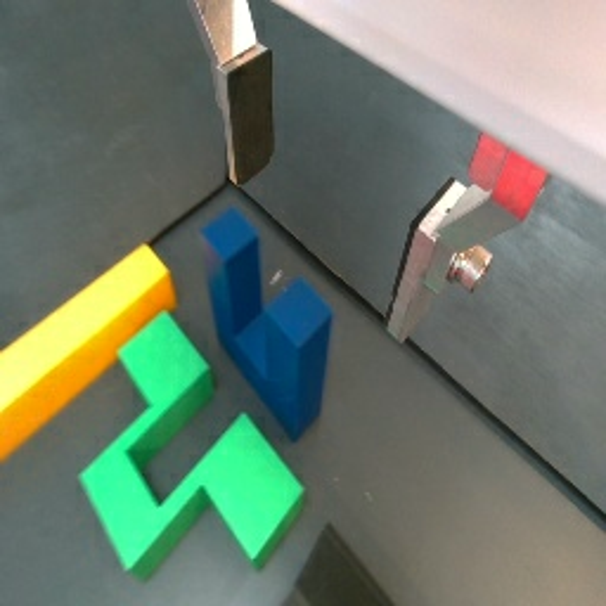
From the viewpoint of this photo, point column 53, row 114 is 33.1 centimeters away.
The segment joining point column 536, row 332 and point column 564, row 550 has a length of 11.5 centimeters.
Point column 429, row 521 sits 26.2 centimeters from the camera.
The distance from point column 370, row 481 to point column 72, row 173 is 33.1 centimeters.
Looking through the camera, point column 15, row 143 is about 31.4 centimeters away.
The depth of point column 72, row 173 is 34.1 centimeters.
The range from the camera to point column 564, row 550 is 25.5 centimeters.
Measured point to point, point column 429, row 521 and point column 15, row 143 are 40.5 centimeters apart.
